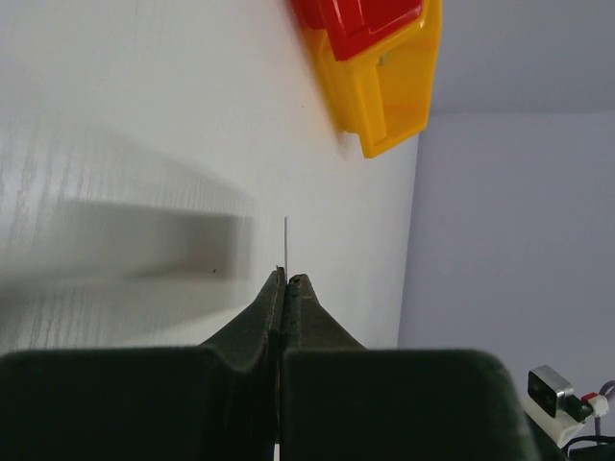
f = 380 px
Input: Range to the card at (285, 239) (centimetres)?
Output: The camera is 27 cm from the card at (285, 239).
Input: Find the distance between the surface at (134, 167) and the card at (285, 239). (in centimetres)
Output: 14 cm or so.
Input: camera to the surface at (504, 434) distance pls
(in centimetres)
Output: Somewhere near 3 cm.
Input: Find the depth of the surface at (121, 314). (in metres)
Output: The depth is 0.15 m.
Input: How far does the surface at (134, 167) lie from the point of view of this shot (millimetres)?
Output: 145 mm.
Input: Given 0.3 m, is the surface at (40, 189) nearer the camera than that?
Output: yep
